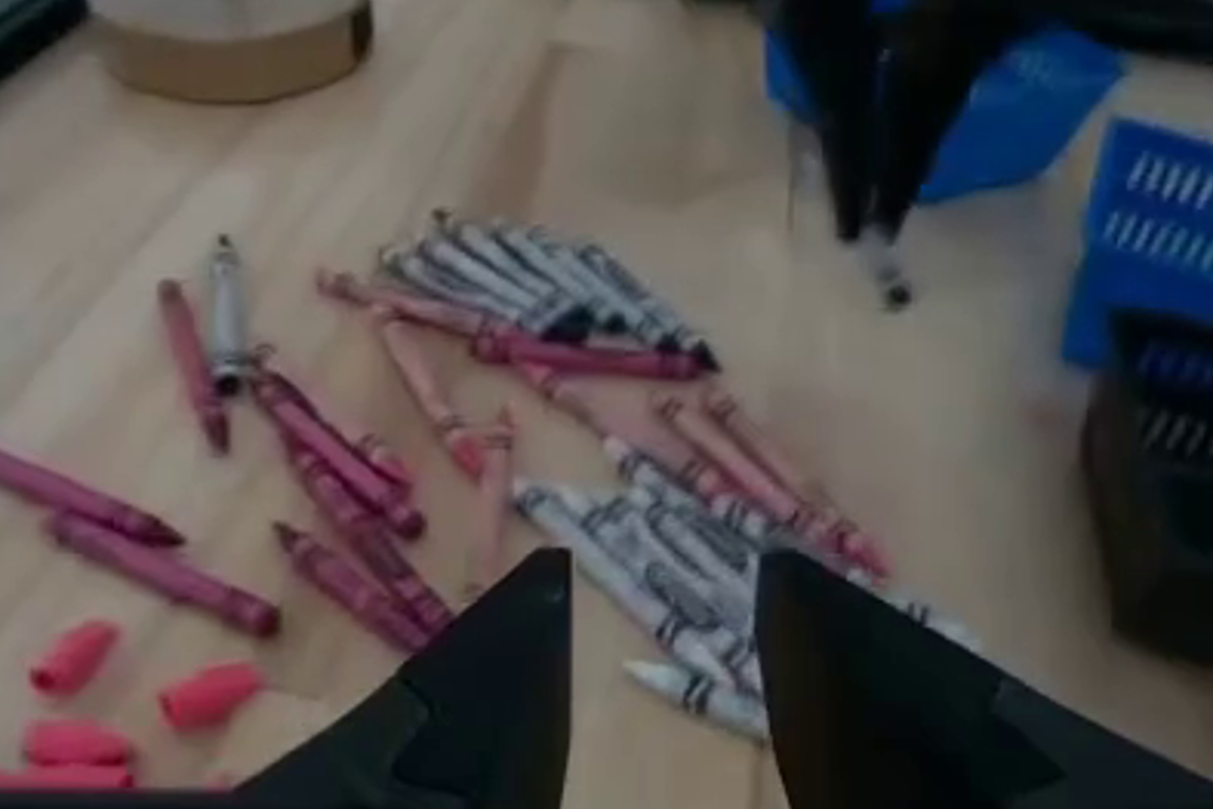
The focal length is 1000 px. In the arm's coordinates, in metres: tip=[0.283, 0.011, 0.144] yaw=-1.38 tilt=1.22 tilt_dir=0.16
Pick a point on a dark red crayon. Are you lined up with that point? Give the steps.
Dark red crayon: pixel (78, 536)
Where the gripper would land if it went straight down: below the picture
Error right in the picture ≈ -0.145 m
Error up in the picture ≈ 0.128 m
Picture right, in the arm's axes = (cos(yaw), sin(yaw)) = (cos(-1.38), sin(-1.38)) = (0.190, -0.982)
Picture up, in the arm's axes = (-sin(yaw), cos(yaw)) = (0.982, 0.190)
Move = error right × picture right + error up × picture up = -0.145 × (0.190, -0.982) + 0.128 × (0.982, 0.190) = (0.098, 0.167) m
Goal = tip + move = (0.283, 0.011) + (0.098, 0.167) = (0.381, 0.178) m
Distance to move = √(0.098² + 0.167²) = 0.194 m
Lined up (within 0.02 m)? 0.194 ≥ 0.02, so no
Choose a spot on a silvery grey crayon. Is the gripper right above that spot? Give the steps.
Silvery grey crayon: pixel (537, 496)
Where the gripper would land if it went straight down: below the picture
Error right in the picture ≈ -0.014 m
Error up in the picture ≈ 0.153 m
Picture right, in the arm's axes = (cos(yaw), sin(yaw)) = (cos(-1.38), sin(-1.38)) = (0.190, -0.982)
Picture up, in the arm's axes = (-sin(yaw), cos(yaw)) = (0.982, 0.190)
Move = error right × picture right + error up × picture up = -0.014 × (0.190, -0.982) + 0.153 × (0.982, 0.190) = (0.148, 0.043) m
Goal = tip + move = (0.283, 0.011) + (0.148, 0.043) = (0.431, 0.054) m
Distance to move = √(0.148² + 0.043²) = 0.154 m
Lined up (within 0.02 m)? 0.154 ≥ 0.02, so no
